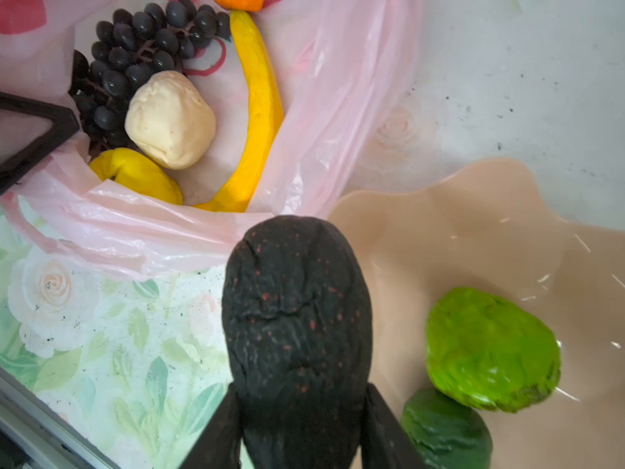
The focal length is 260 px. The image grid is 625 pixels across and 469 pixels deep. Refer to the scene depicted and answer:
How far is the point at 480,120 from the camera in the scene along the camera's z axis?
9.21 inches

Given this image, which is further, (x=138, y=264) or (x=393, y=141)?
(x=393, y=141)

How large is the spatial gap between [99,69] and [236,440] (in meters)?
0.292

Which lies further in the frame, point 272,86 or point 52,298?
point 52,298

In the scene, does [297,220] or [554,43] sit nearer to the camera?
[297,220]

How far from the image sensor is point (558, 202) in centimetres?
21.9

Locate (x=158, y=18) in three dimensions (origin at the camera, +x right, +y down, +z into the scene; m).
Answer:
(-0.138, -0.179, 0.238)

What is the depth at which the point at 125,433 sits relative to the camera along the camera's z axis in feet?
0.768

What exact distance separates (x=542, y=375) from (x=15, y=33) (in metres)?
0.350

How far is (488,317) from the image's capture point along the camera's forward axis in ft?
0.483

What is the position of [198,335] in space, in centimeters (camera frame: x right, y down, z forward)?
(-10.8, 8.8, 23.8)

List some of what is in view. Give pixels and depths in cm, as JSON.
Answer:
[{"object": "peach bowl", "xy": [504, 227], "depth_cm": 18.3}, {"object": "darker green lime", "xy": [446, 430], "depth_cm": 15.8}, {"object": "dark avocado", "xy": [297, 317], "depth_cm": 7.4}]

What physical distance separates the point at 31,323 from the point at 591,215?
524mm

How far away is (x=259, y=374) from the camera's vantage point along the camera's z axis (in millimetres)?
73

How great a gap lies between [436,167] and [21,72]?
0.995 feet

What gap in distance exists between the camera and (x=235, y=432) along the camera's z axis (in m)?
0.076

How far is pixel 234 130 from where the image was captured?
259 mm

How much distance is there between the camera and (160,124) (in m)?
0.200
